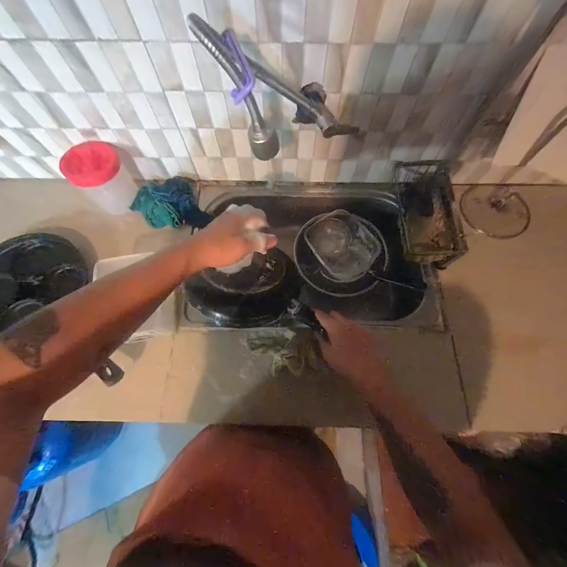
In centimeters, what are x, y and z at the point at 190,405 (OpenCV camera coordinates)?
(-18.8, 24.6, 50.2)

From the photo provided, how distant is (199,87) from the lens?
1.527ft

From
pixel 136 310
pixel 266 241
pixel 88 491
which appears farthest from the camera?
pixel 88 491

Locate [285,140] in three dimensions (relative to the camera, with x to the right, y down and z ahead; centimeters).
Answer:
(0.6, -32.1, 56.1)

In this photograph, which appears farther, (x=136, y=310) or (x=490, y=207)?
(x=490, y=207)

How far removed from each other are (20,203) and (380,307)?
1.039 metres

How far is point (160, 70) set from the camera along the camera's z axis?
44.5 centimetres

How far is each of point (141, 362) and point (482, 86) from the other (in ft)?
2.790

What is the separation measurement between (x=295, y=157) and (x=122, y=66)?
0.362m

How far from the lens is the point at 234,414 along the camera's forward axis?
19.56 inches

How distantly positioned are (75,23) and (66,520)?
1677 mm

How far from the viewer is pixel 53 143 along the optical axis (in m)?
0.578

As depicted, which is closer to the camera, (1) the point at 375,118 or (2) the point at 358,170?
(1) the point at 375,118

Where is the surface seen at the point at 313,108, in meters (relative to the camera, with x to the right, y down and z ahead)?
(0.053, -0.316, 0.450)

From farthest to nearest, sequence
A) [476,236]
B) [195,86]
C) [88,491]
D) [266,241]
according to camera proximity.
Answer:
1. [88,491]
2. [476,236]
3. [195,86]
4. [266,241]

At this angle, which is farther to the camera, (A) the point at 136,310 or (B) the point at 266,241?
(B) the point at 266,241

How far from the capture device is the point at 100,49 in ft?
1.364

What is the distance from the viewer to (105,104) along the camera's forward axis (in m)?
0.495

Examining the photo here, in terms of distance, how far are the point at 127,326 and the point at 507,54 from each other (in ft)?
2.316

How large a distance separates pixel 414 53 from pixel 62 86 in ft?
2.055

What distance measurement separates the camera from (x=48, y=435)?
0.846 metres

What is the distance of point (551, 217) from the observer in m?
0.667

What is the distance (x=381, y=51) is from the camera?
0.415 metres
